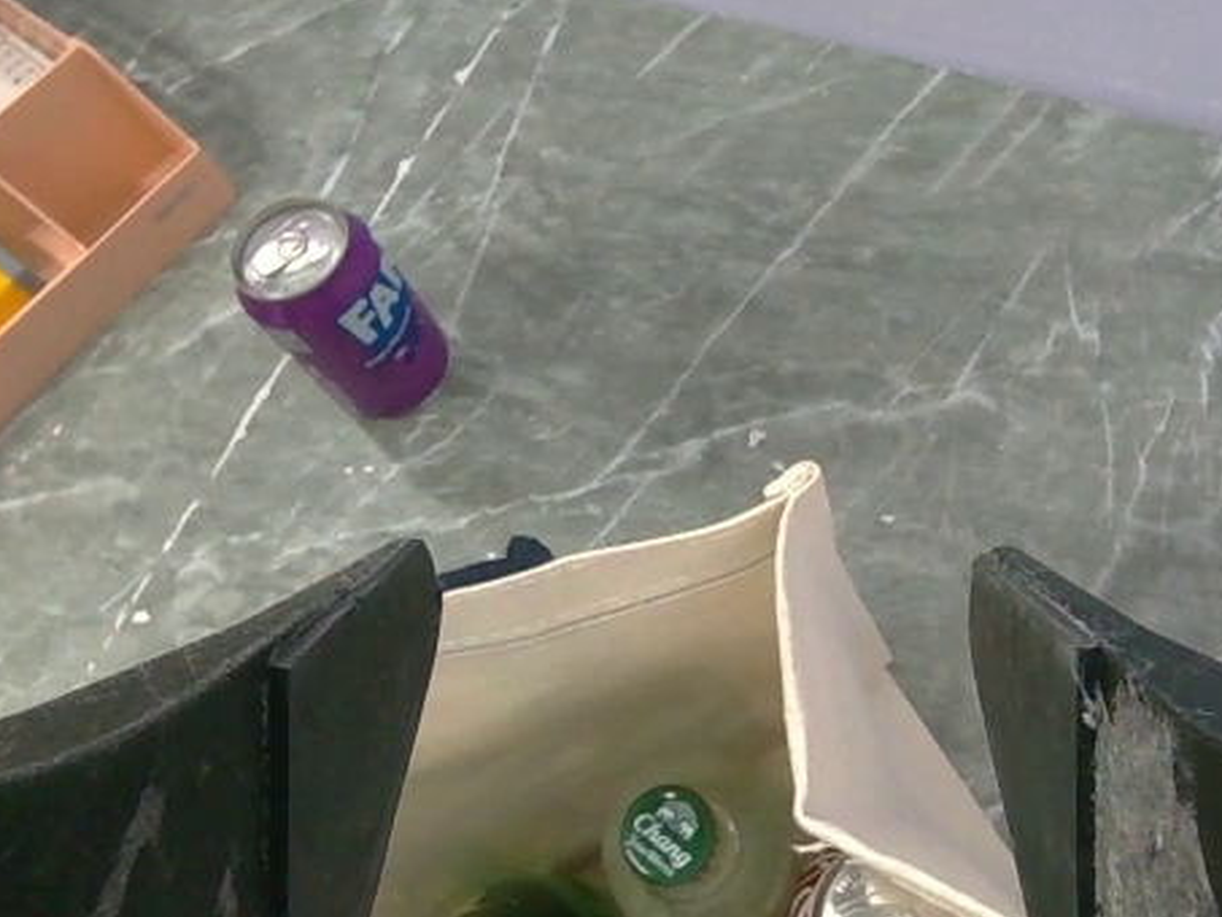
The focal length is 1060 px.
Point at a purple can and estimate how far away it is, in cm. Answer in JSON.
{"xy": [319, 281], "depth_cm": 45.3}
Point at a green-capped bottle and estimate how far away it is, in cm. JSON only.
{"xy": [697, 840], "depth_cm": 29.2}
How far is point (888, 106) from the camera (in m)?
0.603
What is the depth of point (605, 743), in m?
0.370
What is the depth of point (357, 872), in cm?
11.7
